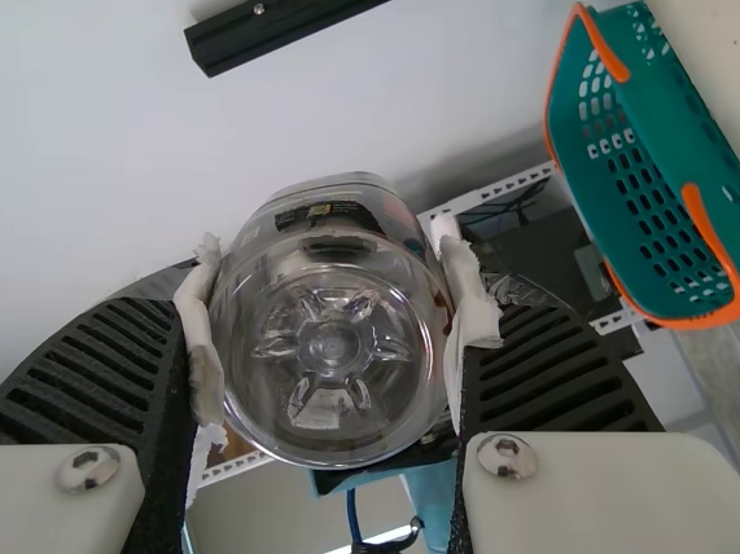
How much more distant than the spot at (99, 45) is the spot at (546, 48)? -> 29 cm
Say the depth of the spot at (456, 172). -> 124 cm
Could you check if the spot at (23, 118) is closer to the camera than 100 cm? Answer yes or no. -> yes
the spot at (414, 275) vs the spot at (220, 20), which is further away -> the spot at (220, 20)
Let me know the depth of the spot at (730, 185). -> 48 cm
